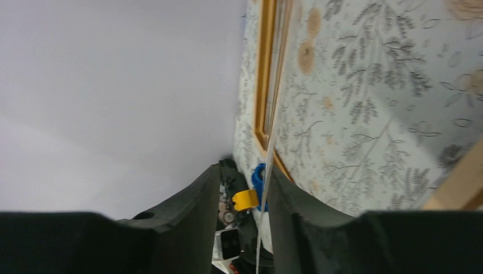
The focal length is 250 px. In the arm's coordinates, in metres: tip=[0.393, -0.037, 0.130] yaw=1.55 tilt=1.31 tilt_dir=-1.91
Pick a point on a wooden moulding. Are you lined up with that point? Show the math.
Wooden moulding: at (262, 73)
Where the gripper would land if it went straight down: (409, 139)
Gap right in the image ≈ -0.276 m
Gap up in the image ≈ -0.035 m (measured parallel to the ground, though from here the point appears above the landing spot)
Image right, in the arm's axes = (cos(yaw), sin(yaw)) = (cos(1.55), sin(1.55)) = (0.021, 1.000)
Image up, in the arm's axes = (-sin(yaw), cos(yaw)) = (-1.000, 0.021)
Move = gap right × image right + gap up × image up = -0.276 × (0.021, 1.000) + (-0.035) × (-1.000, 0.021) = (0.029, -0.277) m
Goal = tip + move = (0.393, -0.037) + (0.029, -0.277) = (0.422, -0.314) m
Distance to move = √(0.029² + (-0.277)²) = 0.279 m
Lined up (within 0.02 m)? 0.279 ≥ 0.02, so no
